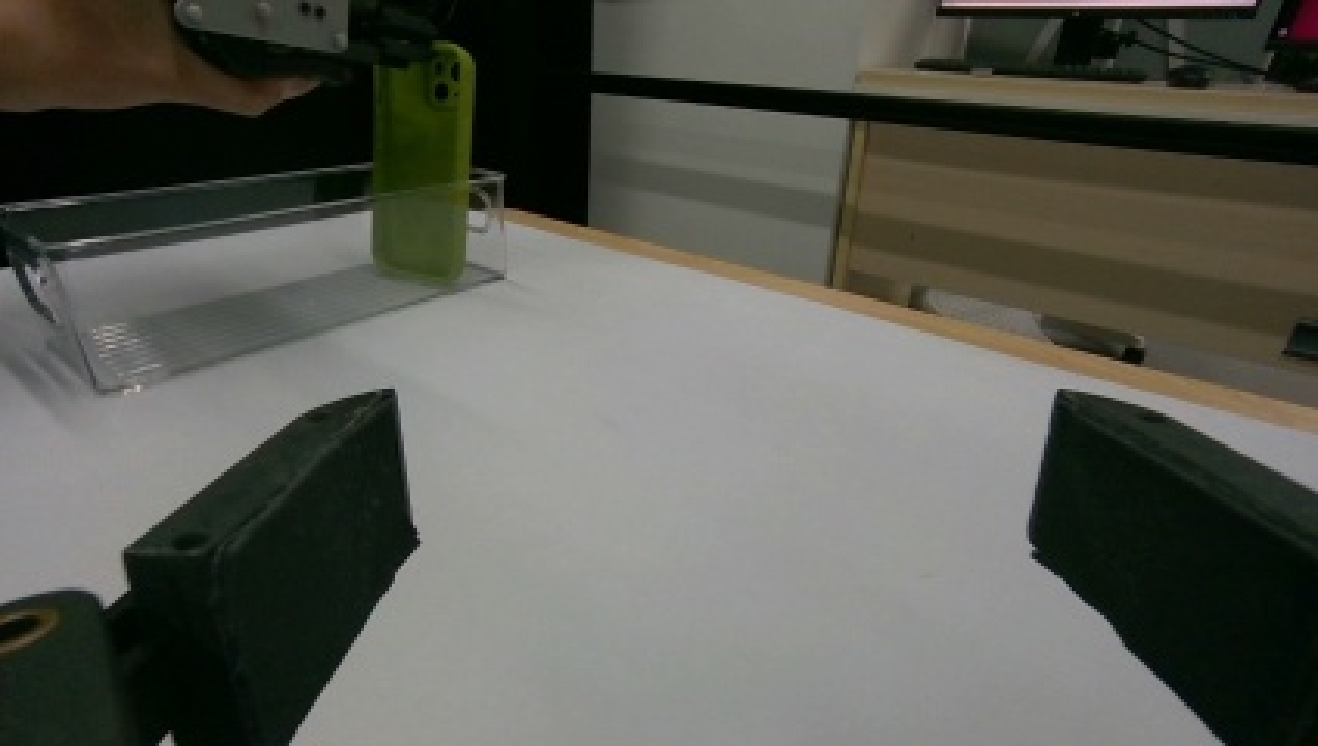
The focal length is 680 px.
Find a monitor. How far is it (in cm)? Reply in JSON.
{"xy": [1073, 38], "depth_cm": 156.6}
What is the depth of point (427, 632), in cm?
20.2
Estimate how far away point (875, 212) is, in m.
1.486
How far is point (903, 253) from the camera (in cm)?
148.8
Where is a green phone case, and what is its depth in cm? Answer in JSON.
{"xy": [427, 91], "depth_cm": 42.9}
